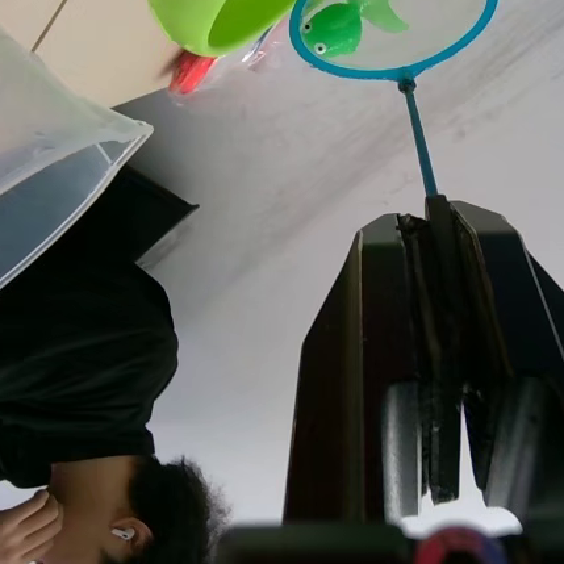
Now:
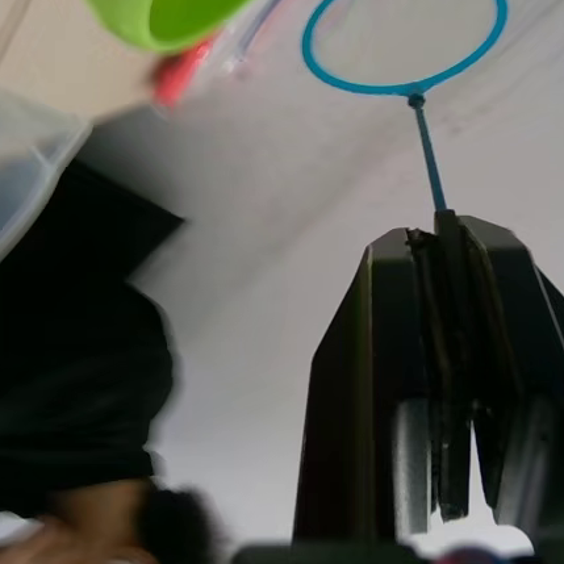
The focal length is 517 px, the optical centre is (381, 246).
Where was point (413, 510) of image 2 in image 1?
on the gripper
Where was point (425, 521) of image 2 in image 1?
on the gripper
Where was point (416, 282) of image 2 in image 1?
on the gripper
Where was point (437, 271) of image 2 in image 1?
on the gripper
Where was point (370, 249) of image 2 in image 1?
on the gripper
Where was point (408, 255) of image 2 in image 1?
on the gripper
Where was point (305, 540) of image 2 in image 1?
on the gripper
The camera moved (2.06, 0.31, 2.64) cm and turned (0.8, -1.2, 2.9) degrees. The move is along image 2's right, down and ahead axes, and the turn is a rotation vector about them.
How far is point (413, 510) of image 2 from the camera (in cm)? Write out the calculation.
Same point in image 1: it moves with the camera, so can't triangulate
Depth by eye ≈ 6.5 cm
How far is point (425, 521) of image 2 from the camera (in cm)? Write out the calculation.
Same point in image 1: it moves with the camera, so can't triangulate
Depth by eye ≈ 6.7 cm
